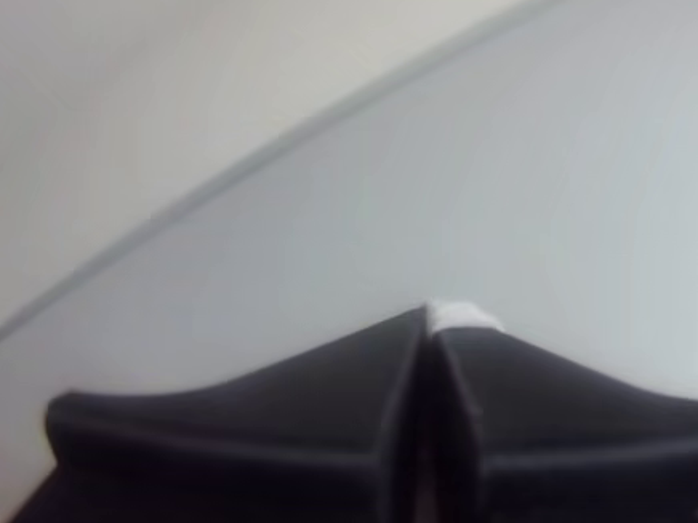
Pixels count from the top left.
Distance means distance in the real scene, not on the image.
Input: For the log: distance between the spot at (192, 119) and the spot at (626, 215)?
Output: Approx. 750 millimeters
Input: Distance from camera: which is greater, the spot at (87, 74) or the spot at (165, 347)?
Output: The spot at (87, 74)
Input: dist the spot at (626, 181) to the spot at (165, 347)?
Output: Approx. 760 millimeters
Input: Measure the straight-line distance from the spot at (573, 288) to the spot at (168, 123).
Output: Approx. 764 millimeters
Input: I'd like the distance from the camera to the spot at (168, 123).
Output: Approx. 984 millimeters
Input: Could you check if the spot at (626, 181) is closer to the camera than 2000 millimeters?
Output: Yes
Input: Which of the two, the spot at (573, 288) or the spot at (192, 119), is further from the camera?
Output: The spot at (192, 119)
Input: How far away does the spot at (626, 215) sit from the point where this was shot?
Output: Approx. 666 millimeters
